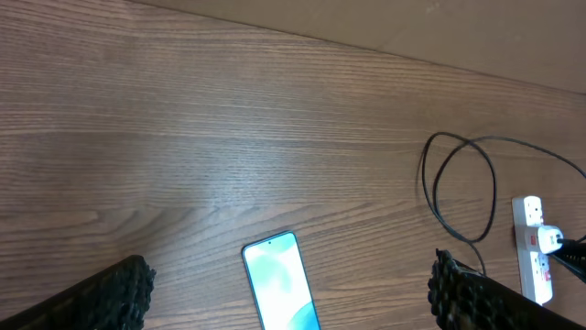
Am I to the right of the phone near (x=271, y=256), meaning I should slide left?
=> Yes
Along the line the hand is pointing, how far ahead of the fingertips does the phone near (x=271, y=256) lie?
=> About 23 centimeters.
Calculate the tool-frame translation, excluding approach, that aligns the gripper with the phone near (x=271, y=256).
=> 3 centimeters left / 21 centimeters down.
